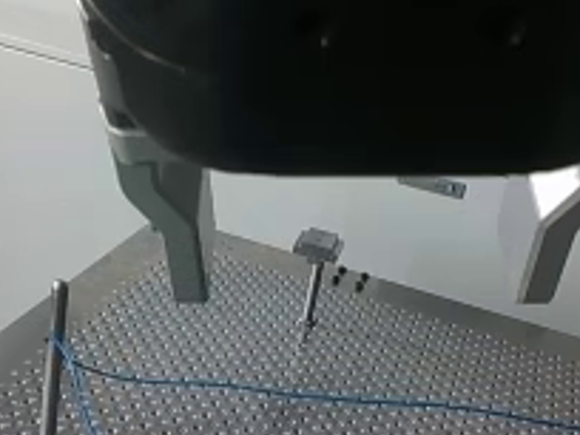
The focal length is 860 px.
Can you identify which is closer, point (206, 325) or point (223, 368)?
point (223, 368)

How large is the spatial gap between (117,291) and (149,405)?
0.20 meters

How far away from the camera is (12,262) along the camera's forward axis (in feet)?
6.00

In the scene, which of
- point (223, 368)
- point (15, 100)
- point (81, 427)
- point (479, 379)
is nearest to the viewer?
point (81, 427)

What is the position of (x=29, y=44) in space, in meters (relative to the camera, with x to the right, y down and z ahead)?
(-0.489, -0.326, 1.643)

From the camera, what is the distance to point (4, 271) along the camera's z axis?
6.050 feet

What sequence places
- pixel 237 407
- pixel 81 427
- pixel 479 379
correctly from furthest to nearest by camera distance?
pixel 479 379, pixel 237 407, pixel 81 427

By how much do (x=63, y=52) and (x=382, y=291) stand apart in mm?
895

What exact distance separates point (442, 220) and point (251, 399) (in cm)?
77.9

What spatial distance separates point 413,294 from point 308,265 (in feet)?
0.44

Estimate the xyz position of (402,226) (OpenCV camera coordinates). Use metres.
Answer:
(0.198, 0.015, 1.522)

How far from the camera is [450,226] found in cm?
149.3

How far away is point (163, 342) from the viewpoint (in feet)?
2.81

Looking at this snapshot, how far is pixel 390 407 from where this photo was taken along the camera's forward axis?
82.1 centimetres

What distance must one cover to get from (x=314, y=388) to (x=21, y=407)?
269 millimetres

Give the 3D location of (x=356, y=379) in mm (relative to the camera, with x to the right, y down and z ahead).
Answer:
(67, 162, 855)

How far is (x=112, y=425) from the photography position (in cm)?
72.9

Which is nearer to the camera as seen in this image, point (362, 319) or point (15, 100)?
point (362, 319)

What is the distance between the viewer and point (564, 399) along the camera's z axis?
2.910 ft

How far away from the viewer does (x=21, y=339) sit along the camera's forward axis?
819mm

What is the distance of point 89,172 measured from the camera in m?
1.69

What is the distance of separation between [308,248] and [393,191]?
2.198 ft

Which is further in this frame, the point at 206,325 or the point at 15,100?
the point at 15,100
